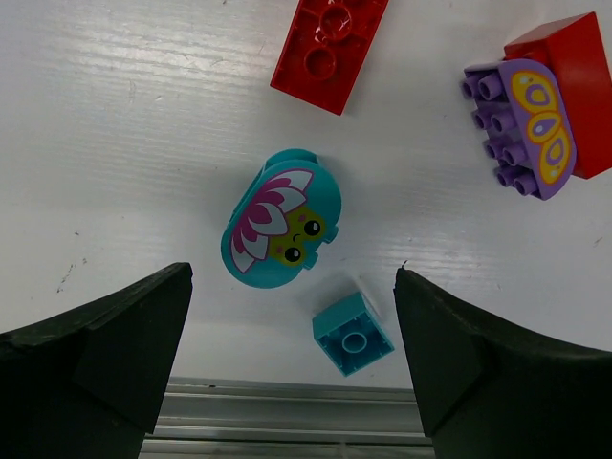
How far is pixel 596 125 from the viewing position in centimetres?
15.3

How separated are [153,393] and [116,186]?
4.30 inches

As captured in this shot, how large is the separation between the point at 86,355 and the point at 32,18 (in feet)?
0.507

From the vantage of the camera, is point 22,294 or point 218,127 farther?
point 22,294

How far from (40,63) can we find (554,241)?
26.9cm

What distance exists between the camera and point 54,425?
0.235 ft

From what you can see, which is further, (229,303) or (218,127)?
(229,303)

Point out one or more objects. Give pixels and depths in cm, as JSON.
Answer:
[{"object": "small square teal brick", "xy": [353, 334], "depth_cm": 19.4}, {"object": "red brick", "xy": [328, 44], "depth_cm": 14.7}, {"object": "rounded teal brick", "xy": [280, 232], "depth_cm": 16.2}, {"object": "purple butterfly brick", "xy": [521, 127], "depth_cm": 15.2}, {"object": "white tabletop", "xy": [124, 144], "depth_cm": 17.6}, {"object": "metal rail", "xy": [286, 421], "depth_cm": 26.0}]

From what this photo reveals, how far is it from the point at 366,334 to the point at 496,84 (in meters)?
0.131

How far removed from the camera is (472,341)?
7.8cm

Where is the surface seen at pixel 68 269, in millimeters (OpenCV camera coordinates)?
(-126, 19, 198)

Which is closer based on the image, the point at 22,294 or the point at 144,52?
the point at 144,52

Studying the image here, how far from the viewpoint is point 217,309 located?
0.210m

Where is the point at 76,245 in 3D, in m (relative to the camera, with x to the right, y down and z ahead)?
(-0.119, 0.006, 0.193)

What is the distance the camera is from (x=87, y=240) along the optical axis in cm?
19.2

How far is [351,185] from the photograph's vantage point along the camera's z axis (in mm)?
188

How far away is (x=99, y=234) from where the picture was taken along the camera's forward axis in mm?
192

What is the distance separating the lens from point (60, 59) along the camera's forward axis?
0.534 ft
